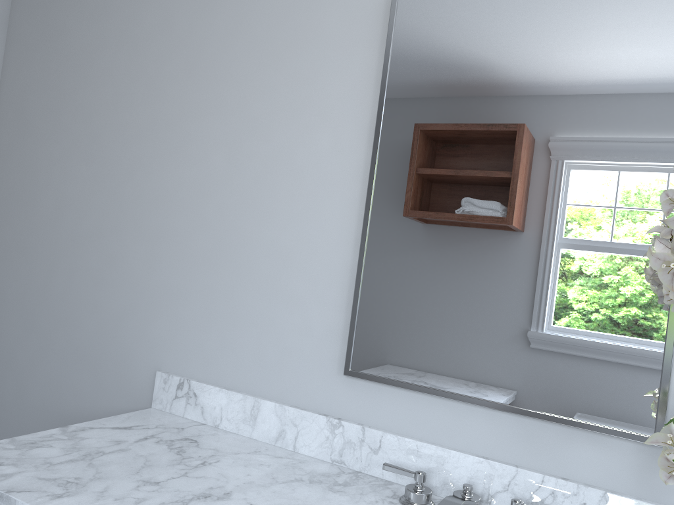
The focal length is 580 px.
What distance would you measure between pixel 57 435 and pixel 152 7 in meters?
1.33

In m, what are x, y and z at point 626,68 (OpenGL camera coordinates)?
(0.60, 0.38, -1.21)

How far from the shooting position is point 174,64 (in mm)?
1824

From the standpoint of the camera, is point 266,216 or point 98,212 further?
point 98,212

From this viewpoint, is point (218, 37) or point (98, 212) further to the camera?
point (98, 212)

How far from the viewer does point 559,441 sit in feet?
4.05

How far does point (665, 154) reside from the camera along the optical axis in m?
1.16

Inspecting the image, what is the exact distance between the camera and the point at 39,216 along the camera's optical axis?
2.06 m

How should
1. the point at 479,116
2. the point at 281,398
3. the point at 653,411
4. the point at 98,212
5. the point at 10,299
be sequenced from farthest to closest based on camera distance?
1. the point at 10,299
2. the point at 98,212
3. the point at 281,398
4. the point at 479,116
5. the point at 653,411

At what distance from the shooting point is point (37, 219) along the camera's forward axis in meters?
2.07

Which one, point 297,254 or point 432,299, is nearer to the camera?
point 432,299

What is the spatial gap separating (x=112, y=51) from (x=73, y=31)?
231 mm

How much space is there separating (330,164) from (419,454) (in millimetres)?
754

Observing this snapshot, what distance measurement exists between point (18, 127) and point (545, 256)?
75.7 inches

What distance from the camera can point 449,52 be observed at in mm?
1385

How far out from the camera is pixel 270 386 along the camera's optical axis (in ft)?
5.15

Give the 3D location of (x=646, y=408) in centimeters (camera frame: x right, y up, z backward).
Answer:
(61, -30, -114)

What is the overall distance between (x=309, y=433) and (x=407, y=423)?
26cm

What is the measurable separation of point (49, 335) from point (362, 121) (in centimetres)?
131

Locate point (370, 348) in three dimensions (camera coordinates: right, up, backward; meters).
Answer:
(0.08, -0.23, -1.42)

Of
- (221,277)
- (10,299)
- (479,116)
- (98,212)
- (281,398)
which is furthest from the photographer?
(10,299)

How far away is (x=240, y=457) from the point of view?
1405 millimetres

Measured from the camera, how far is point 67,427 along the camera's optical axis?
1.46 metres
